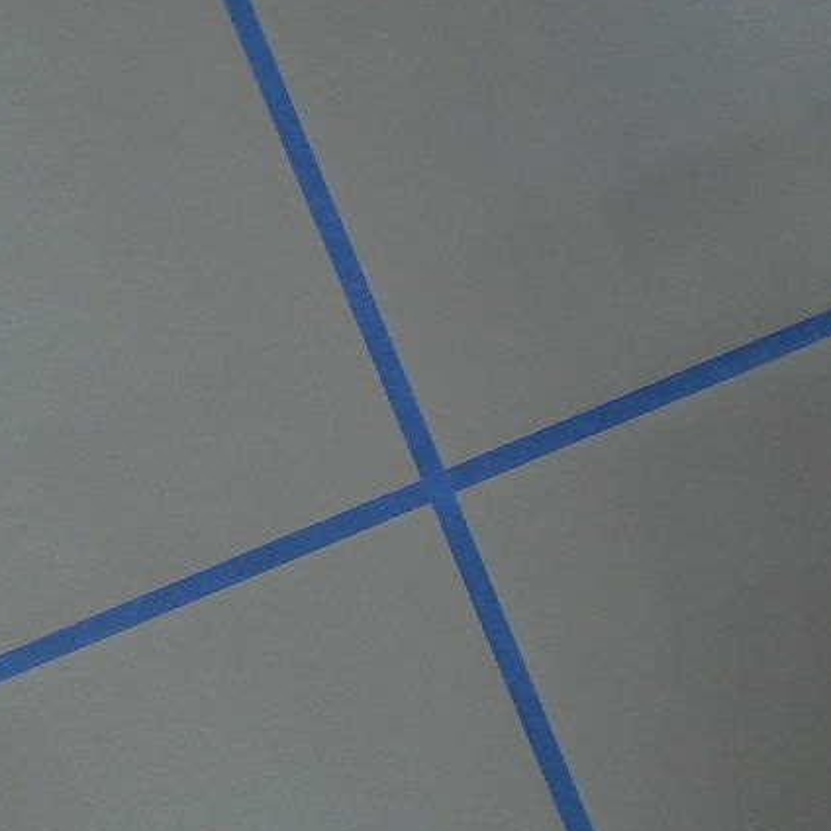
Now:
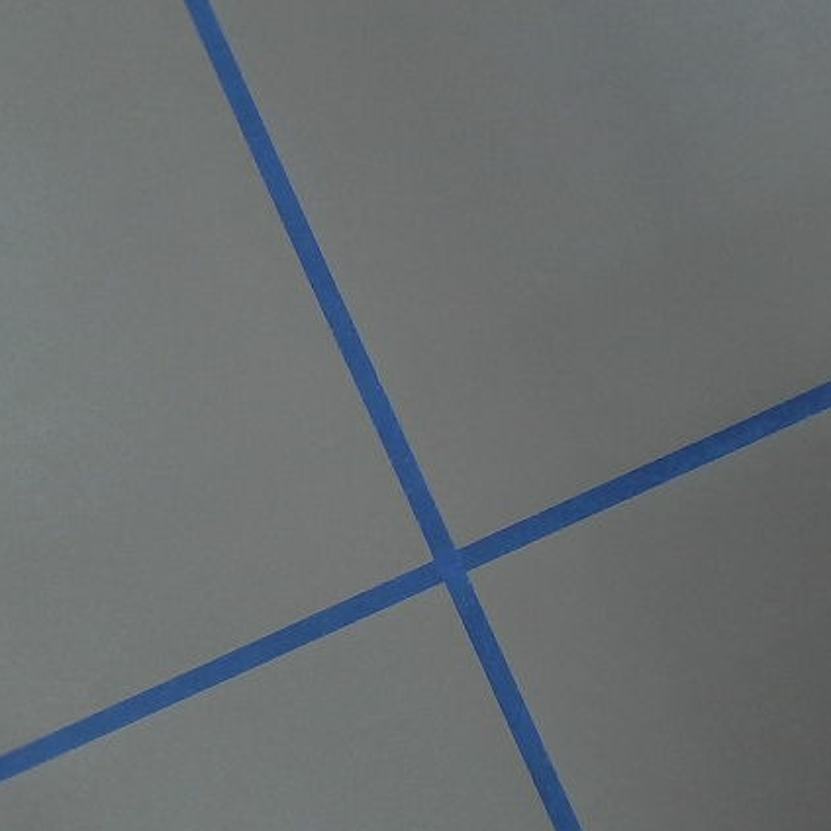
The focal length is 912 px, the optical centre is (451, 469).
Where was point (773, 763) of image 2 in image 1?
[766, 699]
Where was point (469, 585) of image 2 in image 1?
[457, 506]
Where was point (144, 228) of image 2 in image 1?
[120, 115]
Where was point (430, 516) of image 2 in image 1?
[418, 433]
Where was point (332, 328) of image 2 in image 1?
[320, 229]
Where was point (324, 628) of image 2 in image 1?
[302, 547]
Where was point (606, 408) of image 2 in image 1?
[608, 325]
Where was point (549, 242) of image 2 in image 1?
[554, 146]
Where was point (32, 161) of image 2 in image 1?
[0, 38]
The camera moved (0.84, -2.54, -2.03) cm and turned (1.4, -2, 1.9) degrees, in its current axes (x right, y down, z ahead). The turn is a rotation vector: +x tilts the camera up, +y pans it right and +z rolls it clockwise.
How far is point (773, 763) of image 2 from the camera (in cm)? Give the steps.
Match in image 1: (766, 699)
Lens distortion: small
Corrected for the turn = (766, 699) rotated by (-1.4, 2, -1.9) degrees = (812, 715)
Parallax in y = 715 - 763 = -48 px
Pixels from centre = 715 - 469 = 246 px
Depth = (focal length × move down - pixels from centre × move ahead) / parallax = (912 × (-2.54) - 246 × (-2.03)) / (-48) = (-2316.48 - (-499.38)) / (-48) = -1817.1 / (-48) = 37.9 cm
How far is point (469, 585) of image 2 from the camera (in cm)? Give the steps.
Match in image 1: (457, 506)
Lens distortion: small
Corrected for the turn = (457, 506) rotated by (-1.4, 2, -1.9) degrees = (490, 528)
Parallax in y = 528 - 585 = -57 px
Pixels from centre = 528 - 469 = 59 px
Depth = (focal length × move down - pixels from centre × move ahead) / parallax = (912 × (-2.54) - 59 × (-2.03)) / (-57) = (-2316.48 - (-119.77)) / (-57) = -2196.71 / (-57) = 38.5 cm
